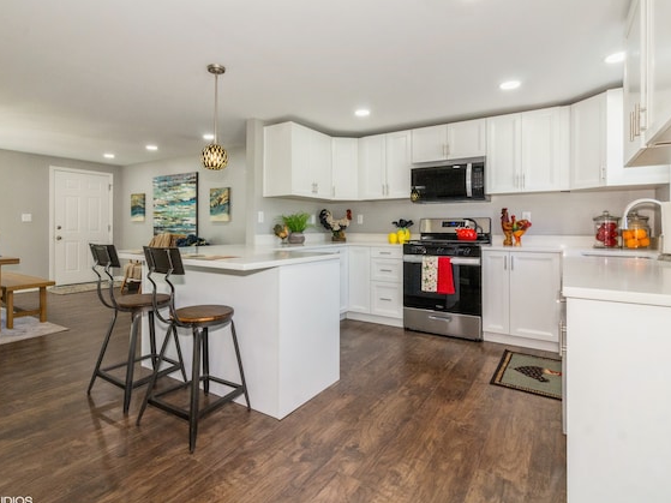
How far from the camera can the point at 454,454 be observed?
1805 millimetres

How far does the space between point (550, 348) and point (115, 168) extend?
7.32 meters

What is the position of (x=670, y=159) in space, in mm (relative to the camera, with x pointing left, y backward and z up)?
(-1567, -1823, 434)

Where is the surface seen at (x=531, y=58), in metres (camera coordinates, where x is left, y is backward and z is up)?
(-1.32, -2.60, 1.31)

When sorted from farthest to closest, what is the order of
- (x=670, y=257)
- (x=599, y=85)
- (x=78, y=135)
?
(x=78, y=135)
(x=599, y=85)
(x=670, y=257)

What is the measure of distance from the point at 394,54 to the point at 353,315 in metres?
2.82

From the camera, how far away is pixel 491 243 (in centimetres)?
400

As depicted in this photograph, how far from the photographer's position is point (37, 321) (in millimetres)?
4022

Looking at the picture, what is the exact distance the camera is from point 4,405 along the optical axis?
2143 millimetres

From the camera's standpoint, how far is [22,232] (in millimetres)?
5580

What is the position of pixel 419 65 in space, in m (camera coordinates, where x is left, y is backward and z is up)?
(-0.59, -2.69, 1.32)

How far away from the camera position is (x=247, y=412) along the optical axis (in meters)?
2.16

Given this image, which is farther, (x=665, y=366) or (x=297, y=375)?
(x=297, y=375)

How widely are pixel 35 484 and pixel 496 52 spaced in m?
3.39

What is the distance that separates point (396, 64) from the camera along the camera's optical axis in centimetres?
267

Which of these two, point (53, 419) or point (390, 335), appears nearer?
point (53, 419)

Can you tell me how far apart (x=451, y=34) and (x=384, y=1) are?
0.55m

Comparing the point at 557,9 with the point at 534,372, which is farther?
the point at 534,372

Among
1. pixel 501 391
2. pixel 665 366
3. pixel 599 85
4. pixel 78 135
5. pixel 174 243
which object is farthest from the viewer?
pixel 174 243

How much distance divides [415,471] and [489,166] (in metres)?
3.01

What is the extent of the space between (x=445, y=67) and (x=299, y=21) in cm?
118

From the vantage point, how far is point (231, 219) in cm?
565

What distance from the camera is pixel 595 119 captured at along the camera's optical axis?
3.17 meters
